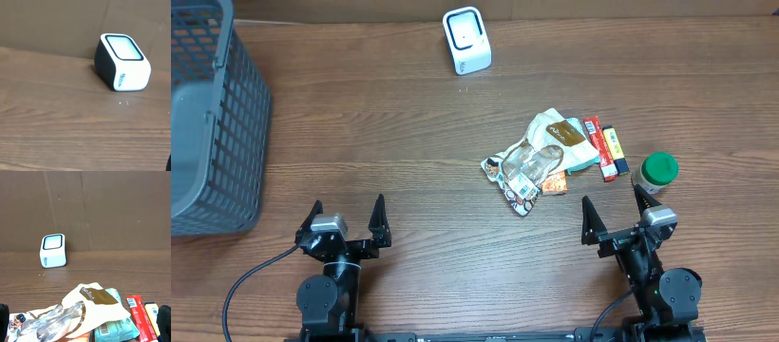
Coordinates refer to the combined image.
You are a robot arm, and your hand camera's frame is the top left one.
From the viewpoint of this photo, pixel (x=7, y=74) is 47.0 centimetres away.
From the viewpoint of this photo, the scanner at (x=123, y=71) is 50.6 centimetres away.
From the viewpoint of this photo, pixel (x=15, y=18) is 57.3 centimetres away.
From the viewpoint of this photo, pixel (x=132, y=50) is 55.2 centimetres away.
From the viewpoint of this photo, pixel (x=88, y=163) is 32.5 centimetres away.
From the viewpoint of this photo, pixel (x=165, y=118) is 47.8 centimetres away.
